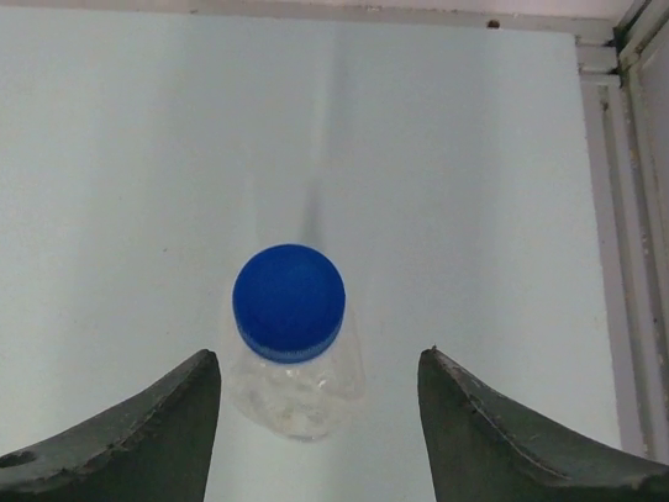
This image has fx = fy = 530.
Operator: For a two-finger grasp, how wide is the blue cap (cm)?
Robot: 2.9 centimetres wide.
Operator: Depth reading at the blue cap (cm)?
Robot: Roughly 13.8 centimetres.
